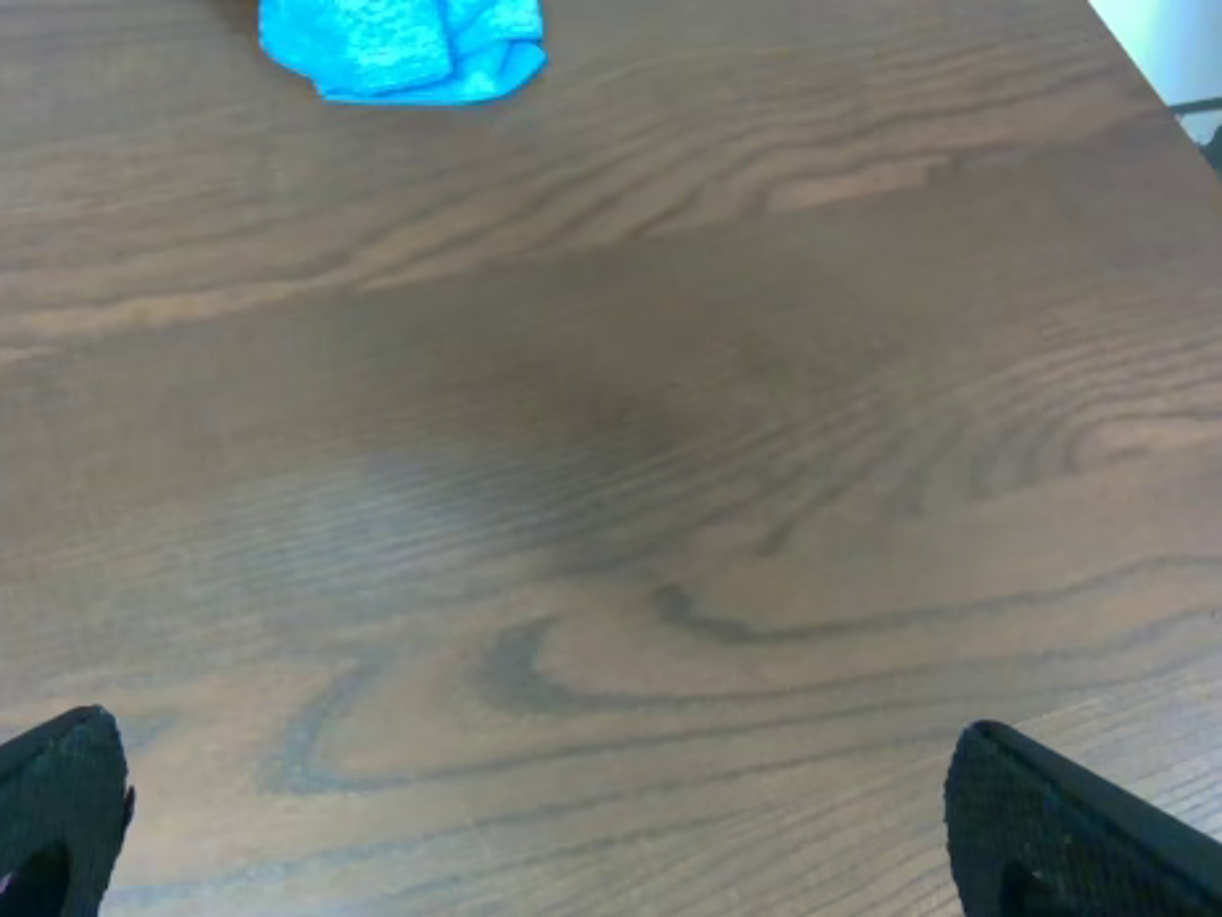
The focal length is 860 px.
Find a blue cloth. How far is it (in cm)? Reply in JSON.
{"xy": [388, 51], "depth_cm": 44.5}
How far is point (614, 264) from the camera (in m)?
0.438
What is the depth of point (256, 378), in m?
0.399
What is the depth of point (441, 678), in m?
0.352
